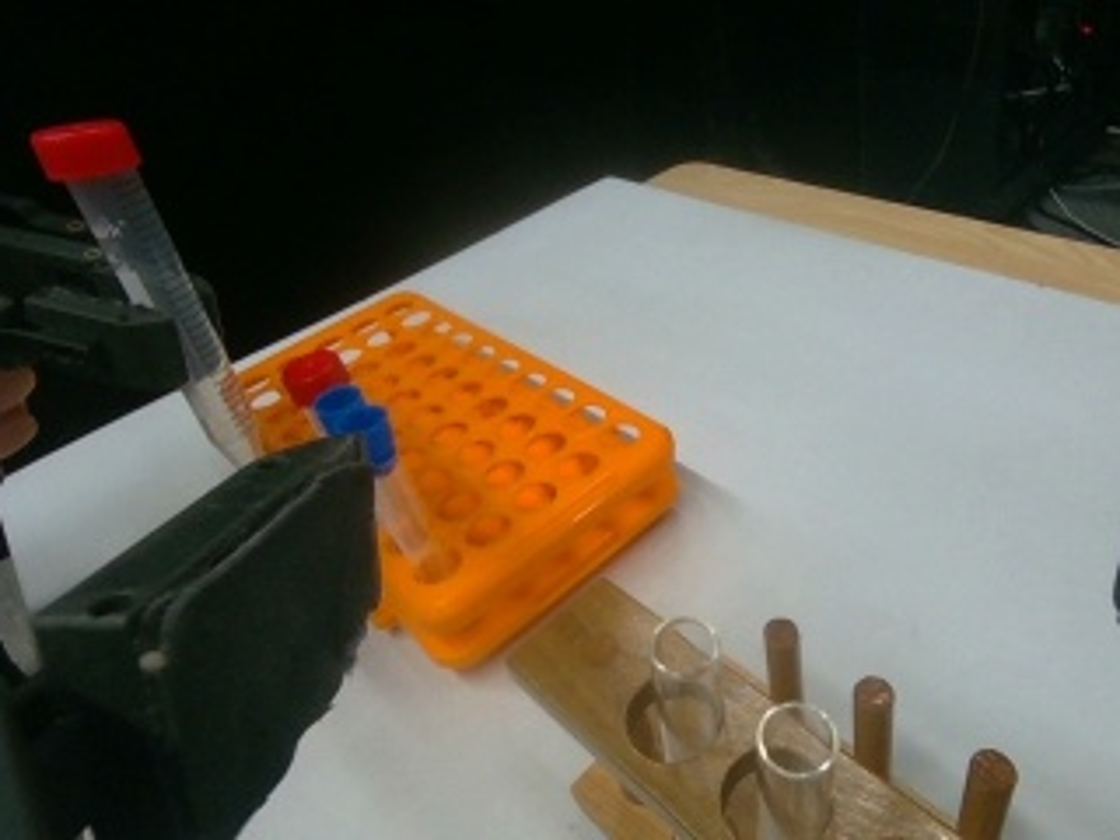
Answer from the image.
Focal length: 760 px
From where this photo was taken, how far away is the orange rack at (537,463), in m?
0.313 meters
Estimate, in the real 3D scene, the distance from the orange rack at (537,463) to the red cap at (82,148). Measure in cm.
17.7 centimeters
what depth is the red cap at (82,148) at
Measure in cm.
19.2 centimeters
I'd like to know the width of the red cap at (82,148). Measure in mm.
14 millimeters
